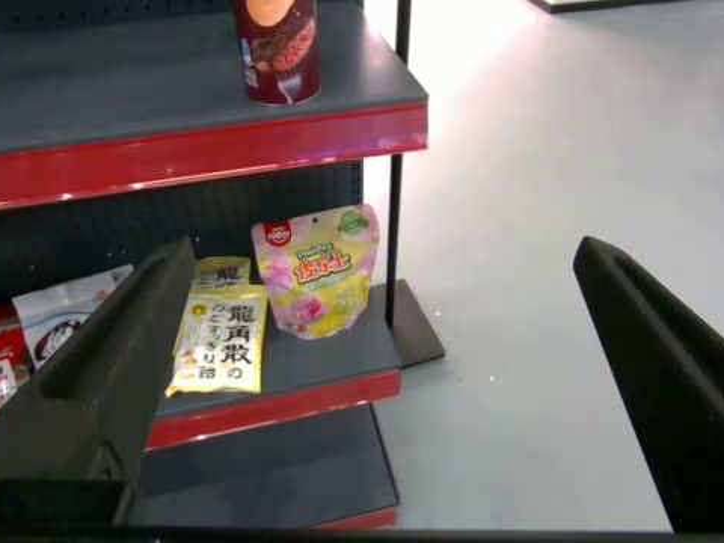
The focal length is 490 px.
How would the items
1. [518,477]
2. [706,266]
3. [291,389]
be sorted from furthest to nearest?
[706,266] > [518,477] > [291,389]

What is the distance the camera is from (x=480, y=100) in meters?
2.569

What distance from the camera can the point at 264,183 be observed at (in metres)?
0.829

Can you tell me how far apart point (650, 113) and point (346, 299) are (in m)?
2.436

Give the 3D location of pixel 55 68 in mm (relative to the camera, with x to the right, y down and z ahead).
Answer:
(-313, -207, 492)

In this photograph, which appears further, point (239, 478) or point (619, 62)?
point (619, 62)

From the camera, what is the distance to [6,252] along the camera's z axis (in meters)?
0.775

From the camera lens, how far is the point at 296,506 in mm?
1020

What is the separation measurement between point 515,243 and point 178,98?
62.45 inches

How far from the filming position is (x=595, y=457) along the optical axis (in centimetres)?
127.5

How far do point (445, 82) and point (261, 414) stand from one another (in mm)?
2403

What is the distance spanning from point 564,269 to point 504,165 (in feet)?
2.081

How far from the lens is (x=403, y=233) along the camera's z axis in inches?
73.11

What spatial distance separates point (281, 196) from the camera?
85.6 cm

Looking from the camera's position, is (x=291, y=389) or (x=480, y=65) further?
(x=480, y=65)

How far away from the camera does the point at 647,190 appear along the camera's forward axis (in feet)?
6.905

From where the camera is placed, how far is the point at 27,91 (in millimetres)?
451

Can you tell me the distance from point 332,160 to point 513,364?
46.67 inches

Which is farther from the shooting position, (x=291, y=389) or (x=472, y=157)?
(x=472, y=157)

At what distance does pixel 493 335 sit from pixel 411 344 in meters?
0.279

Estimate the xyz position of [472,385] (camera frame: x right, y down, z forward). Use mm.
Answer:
(309, 320, 1407)

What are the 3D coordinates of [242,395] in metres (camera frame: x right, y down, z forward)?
(-0.172, 0.178, 0.704)

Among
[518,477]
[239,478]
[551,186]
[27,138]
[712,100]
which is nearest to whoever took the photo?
[27,138]
